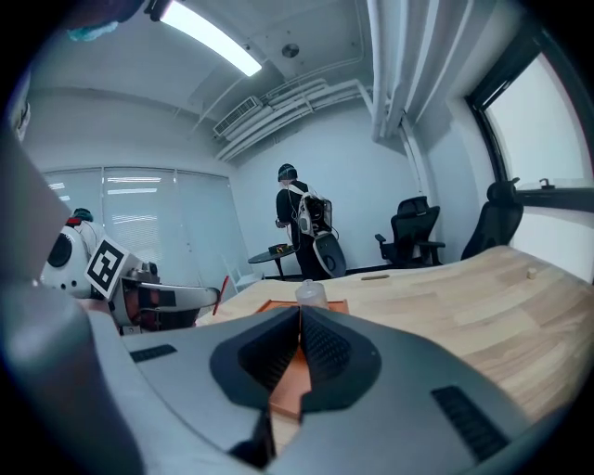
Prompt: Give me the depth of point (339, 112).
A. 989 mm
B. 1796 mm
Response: B

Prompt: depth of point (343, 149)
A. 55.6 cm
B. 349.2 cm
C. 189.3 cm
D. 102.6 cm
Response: C

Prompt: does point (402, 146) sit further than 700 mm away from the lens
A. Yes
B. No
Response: A

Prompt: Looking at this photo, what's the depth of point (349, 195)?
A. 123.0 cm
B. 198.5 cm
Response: B

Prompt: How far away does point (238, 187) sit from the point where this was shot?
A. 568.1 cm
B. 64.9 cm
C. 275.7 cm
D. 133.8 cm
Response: C

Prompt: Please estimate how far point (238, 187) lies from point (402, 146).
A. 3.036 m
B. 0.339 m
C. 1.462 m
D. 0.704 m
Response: A

